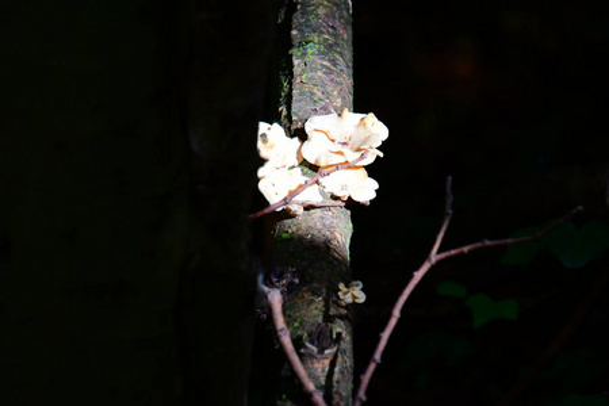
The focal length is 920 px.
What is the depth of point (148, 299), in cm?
31.2
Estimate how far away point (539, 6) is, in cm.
95.8
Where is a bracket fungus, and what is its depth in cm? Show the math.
Location: (321, 154)
Endpoints: (257, 175), (386, 138)
Span in pixels = √((386 − 257)² + (175 − 138)²) = 134 px
Physical span ≈ 7.5 cm
Distance from the camera = focal length × physical span / span in pixels = 920 × 7.5 / 134 = 51.5 cm
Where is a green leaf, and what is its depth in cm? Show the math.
Location: (490, 309)
Endpoints: (466, 305), (517, 310)
Span in pixels = √((517 − 466)² + (310 − 305)²) = 51 px
Physical span ≈ 4.0 cm
Distance from the camera = focal length × physical span / span in pixels = 920 × 4.0 / 51 = 72.2 cm
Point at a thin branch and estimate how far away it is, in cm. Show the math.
Location: (307, 184)
Endpoints: (248, 217), (367, 150)
Span in pixels = √((367 − 248)² + (217 − 150)²) = 137 px
Physical span ≈ 6.8 cm
Distance from the camera = focal length × physical span / span in pixels = 920 × 6.8 / 137 = 45.7 cm
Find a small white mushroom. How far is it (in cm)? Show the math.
Location: (343, 138)
Endpoints: (302, 145), (387, 131)
Span in pixels = √((387 − 302)² + (145 − 131)²) = 86 px
Physical span ≈ 4.9 cm
Distance from the camera = focal length × physical span / span in pixels = 920 × 4.9 / 86 = 52.4 cm
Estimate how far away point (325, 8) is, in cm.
65.1
